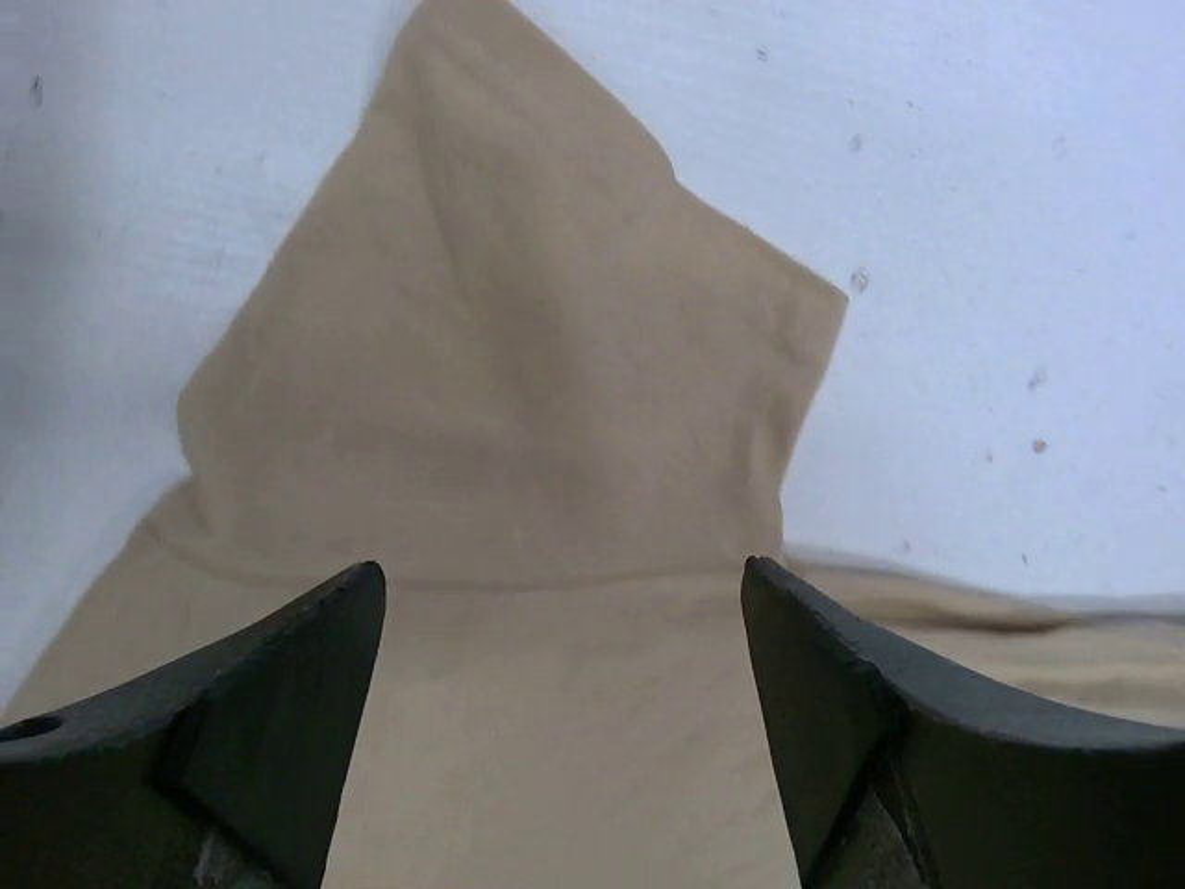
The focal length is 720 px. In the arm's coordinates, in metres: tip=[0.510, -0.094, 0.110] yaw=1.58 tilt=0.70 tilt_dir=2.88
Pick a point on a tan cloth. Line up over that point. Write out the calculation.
Tan cloth: pixel (515, 378)
Where the gripper would land: (512, 476)
Gap right in the image ≈ 0.002 m
Gap up in the image ≈ 0.033 m
Image right, in the arm's axes = (cos(yaw), sin(yaw)) = (cos(1.58), sin(1.58)) = (-0.009, 1.000)
Image up, in the arm's axes = (-sin(yaw), cos(yaw)) = (-1.000, -0.009)
Move = gap right * image right + gap up * image up = 0.002 * (-0.009, 1.000) + 0.033 * (-1.000, -0.009) = (-0.033, 0.002) m
Target = tip + move = (0.510, -0.094) + (-0.033, 0.002) = (0.477, -0.092) m
Length of the move = sqrt((-0.033)^2 + 0.002^2) = 0.033 m
Lined up before moving (within 0.02 m)? 0.033 >= 0.02, so no
